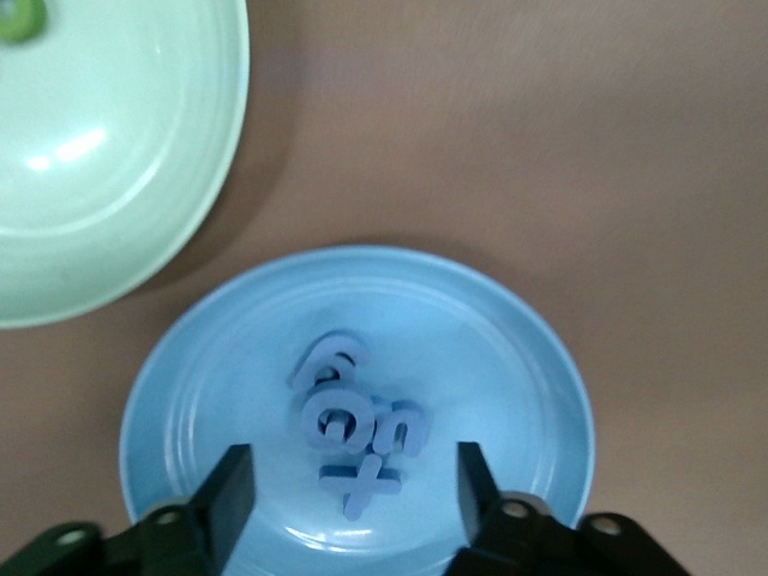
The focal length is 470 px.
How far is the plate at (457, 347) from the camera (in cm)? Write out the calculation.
Real span ≈ 18.5 cm
Edges: (126, 411), (589, 411)
Span in the image = 589 − 126 = 463 px
Depth = focal length × real span ÷ span in the image = 470 × 18.5 ÷ 463 = 18.8 cm
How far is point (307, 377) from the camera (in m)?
0.200
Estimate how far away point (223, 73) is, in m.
0.159
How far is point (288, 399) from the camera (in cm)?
20.4
